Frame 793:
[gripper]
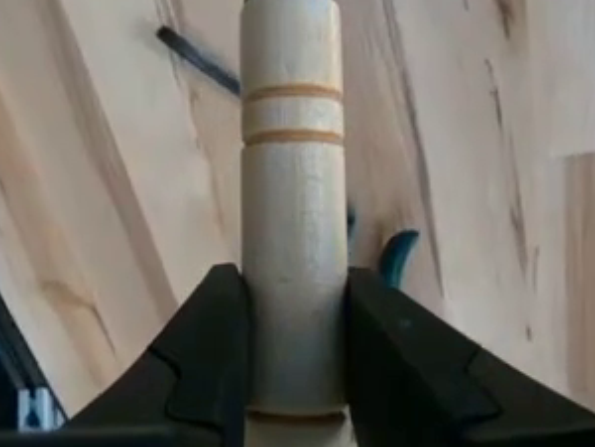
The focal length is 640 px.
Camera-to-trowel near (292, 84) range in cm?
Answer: 9.9 centimetres.
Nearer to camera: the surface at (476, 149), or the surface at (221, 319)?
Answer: The surface at (221, 319).
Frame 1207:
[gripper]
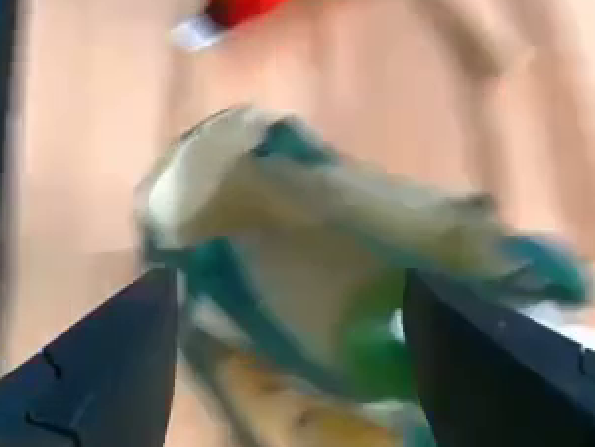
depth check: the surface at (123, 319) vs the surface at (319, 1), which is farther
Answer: The surface at (319, 1).
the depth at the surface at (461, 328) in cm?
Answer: 8.6 centimetres.
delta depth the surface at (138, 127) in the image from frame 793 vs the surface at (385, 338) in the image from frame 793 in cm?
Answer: 20.3 centimetres.
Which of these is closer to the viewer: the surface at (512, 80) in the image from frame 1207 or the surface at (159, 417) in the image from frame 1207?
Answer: The surface at (159, 417) in the image from frame 1207.
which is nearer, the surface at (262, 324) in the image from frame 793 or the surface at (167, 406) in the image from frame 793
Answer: The surface at (167, 406) in the image from frame 793.
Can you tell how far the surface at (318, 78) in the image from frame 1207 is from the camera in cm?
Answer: 46.2 centimetres.
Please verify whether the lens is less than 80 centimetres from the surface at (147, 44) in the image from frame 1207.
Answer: Yes.
